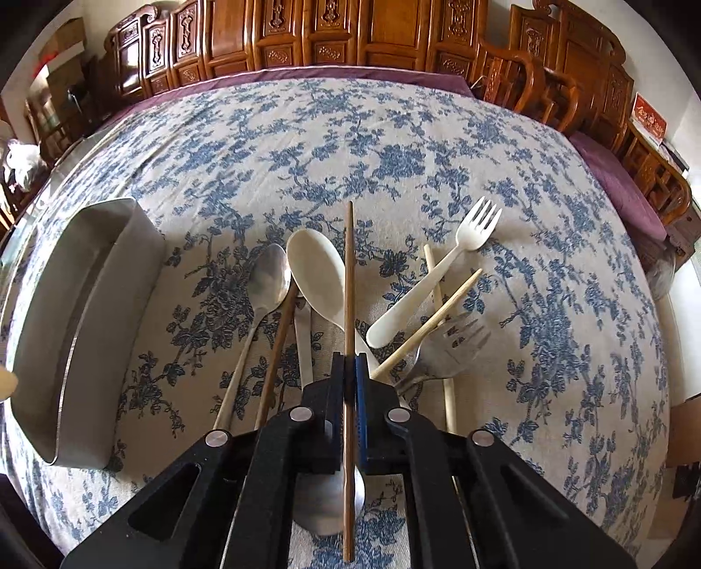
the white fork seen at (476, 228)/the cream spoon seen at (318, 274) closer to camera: the cream spoon
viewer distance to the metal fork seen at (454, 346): 15.6cm
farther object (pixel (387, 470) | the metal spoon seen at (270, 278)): the metal spoon seen at (270, 278)
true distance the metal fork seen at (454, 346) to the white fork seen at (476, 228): 10.1cm
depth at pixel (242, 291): 17.4cm
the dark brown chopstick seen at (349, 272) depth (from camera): 15.8cm
